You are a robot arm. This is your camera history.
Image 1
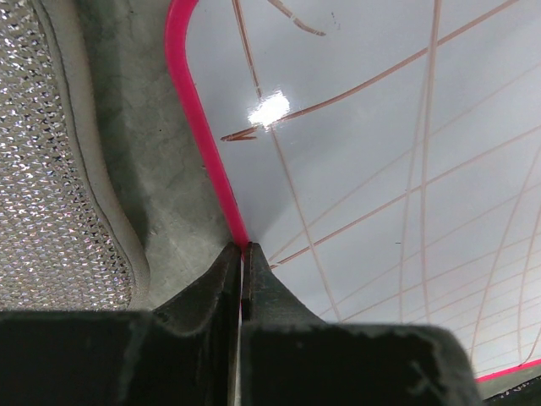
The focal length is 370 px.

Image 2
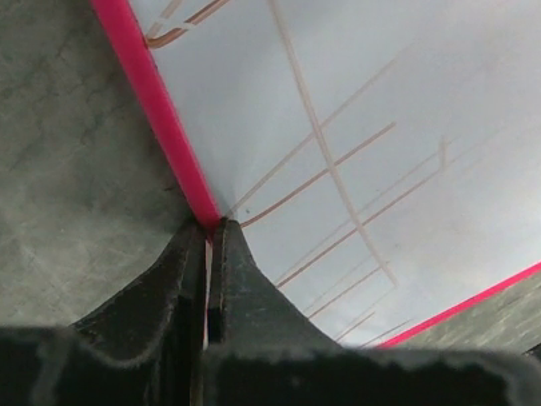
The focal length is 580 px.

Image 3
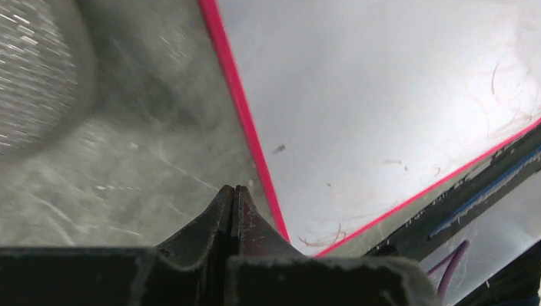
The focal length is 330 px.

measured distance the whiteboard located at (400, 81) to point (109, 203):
18.2 cm
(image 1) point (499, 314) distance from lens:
22.9 cm
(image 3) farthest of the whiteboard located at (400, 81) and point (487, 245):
point (487, 245)
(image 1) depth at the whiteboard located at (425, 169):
14.8 cm
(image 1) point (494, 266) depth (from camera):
19.7 cm
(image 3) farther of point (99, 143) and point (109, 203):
point (109, 203)
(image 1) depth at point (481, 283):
20.4 cm
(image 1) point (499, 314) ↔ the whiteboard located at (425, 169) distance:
14.0 cm
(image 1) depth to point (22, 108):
9.2 cm
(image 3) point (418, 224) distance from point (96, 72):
34.8 cm
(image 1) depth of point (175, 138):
12.0 cm
